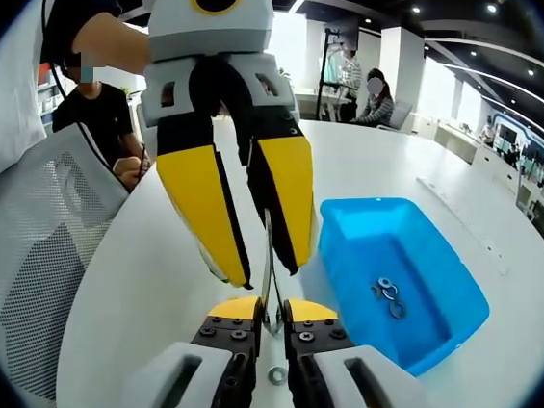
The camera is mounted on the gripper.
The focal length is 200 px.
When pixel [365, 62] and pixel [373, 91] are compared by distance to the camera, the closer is pixel [373, 91].
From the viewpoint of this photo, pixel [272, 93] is 9.2 cm away.
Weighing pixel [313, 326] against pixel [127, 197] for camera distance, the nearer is pixel [313, 326].
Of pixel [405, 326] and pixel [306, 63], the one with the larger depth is pixel [306, 63].
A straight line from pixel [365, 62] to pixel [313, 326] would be 481.9 cm long.
